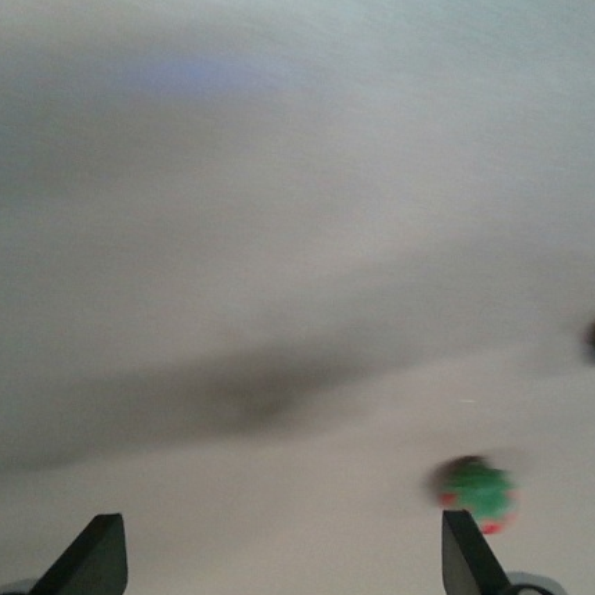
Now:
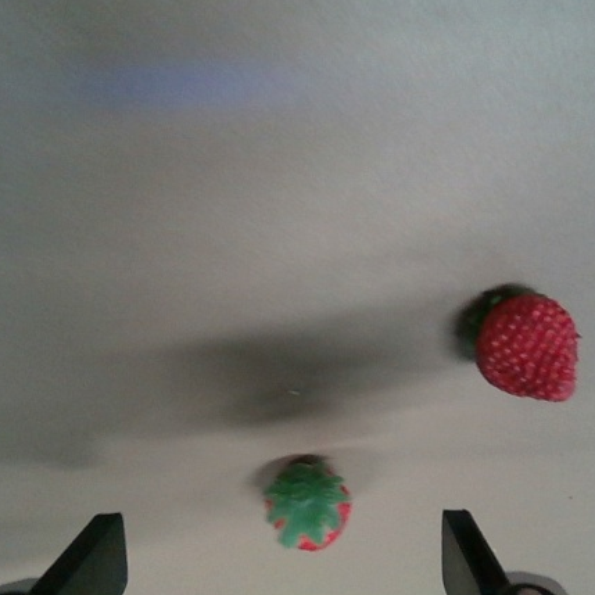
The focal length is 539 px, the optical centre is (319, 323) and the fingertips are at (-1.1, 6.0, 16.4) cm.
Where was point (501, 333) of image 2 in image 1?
out of view
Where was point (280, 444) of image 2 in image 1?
[445, 448]
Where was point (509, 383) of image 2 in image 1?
out of view
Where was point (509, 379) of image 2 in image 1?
out of view
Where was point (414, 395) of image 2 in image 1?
[556, 395]
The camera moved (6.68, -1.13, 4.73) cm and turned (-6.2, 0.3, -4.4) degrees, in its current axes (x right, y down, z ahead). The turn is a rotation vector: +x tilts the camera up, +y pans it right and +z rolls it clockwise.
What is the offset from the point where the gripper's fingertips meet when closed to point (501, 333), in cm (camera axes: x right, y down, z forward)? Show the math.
Same point in image 1: out of view, so can't triangulate
Depth: about 15.8 cm
Right of the camera = (x - centre x) * depth / focal length = (501 - 319) * 15.8 / 539 = 5.3 cm
Down from the camera = (y - centre y) * depth / focal length = (333 - 323) * 15.8 / 539 = 0.3 cm
From the fingertips = (right, down, depth) - fingertips = (5.3, 0.3, 15.8) - (-1.1, 6.0, 16.4) = (6.4, -5.7, -0.6) cm
Between the fingers? no
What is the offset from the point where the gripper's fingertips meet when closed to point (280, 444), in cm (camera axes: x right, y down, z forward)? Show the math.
Same point in image 1: (445, 448)
Lens distortion: small
With the camera's turn undone = (445, 448) rotated by (6.2, -0.3, 4.4) degrees = (432, 397)
Parallax in x = 432 - 280 = 152 px
Pixels from centre = 432 - 319 = 113 px
Depth = (focal length * move right - pixels from centre * move ahead) / parallax = (539 * 6.68 - 113 * 4.73) / 152 = (3600.52 - 534.49) / 152 = 3066.03 / 152 = 20.2 cm
Right of the camera = (x - centre x) * depth / focal length = (280 - 319) * 20.2 / 539 = -1.5 cm
Down from the camera = (y - centre y) * depth / focal length = (444 - 323) * 20.2 / 539 = 4.5 cm
From the fingertips = (right, down, depth) - fingertips = (-1.5, 4.5, 20.2) - (-1.1, 6.0, 16.4) = (-0.4, -1.5, 3.8) cm
Between the fingers? no
